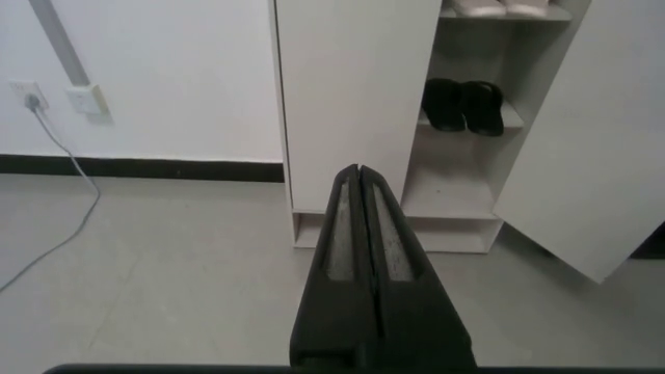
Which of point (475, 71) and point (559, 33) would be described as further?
point (475, 71)

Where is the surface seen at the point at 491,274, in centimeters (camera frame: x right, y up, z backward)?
(36.7, -19.2, -78.1)

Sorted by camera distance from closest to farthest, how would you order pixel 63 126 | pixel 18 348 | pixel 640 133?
1. pixel 640 133
2. pixel 18 348
3. pixel 63 126

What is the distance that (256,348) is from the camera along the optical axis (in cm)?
63.1

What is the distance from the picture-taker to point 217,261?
30.22 inches

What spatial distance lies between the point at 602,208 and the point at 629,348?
0.326 m

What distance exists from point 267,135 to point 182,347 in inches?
19.99

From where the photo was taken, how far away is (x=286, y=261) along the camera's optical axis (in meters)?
0.773

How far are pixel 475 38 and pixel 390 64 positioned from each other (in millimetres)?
333

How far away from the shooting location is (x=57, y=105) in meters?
0.825

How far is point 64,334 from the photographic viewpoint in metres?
0.641

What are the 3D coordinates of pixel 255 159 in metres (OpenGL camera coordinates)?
(-0.206, 0.084, -0.921)

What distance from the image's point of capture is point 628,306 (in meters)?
0.736

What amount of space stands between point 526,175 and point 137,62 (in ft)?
2.754

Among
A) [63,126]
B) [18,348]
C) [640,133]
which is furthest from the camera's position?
[63,126]

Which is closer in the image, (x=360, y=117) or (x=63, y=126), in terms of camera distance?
(x=360, y=117)

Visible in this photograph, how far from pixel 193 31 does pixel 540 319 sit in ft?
3.082

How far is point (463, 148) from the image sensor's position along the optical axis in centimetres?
88.0

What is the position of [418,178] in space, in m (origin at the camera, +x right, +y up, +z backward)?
(0.203, 0.030, -0.804)

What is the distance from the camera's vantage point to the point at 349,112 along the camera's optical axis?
1.817ft

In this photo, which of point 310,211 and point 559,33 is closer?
point 559,33

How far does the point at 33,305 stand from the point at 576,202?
1047mm

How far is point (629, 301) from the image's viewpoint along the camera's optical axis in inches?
29.29
